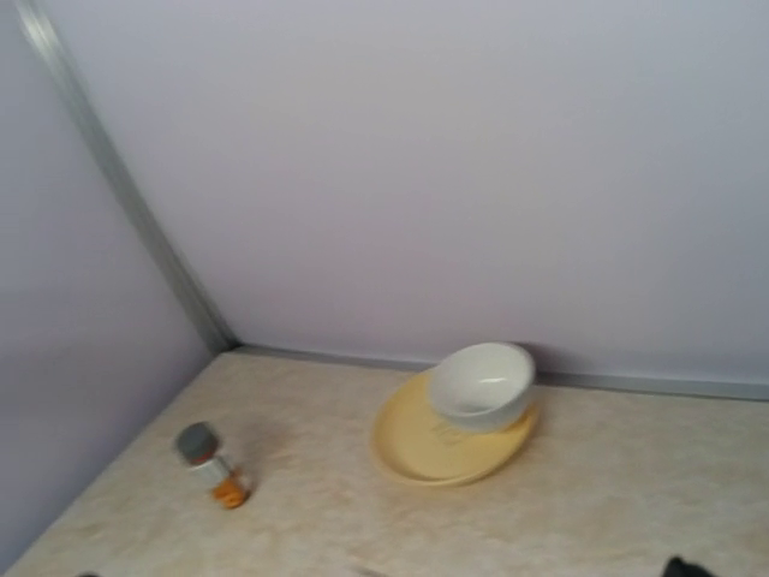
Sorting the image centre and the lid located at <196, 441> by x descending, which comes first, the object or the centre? the centre
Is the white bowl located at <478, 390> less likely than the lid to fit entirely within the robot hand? yes
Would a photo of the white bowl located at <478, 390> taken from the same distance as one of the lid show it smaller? no
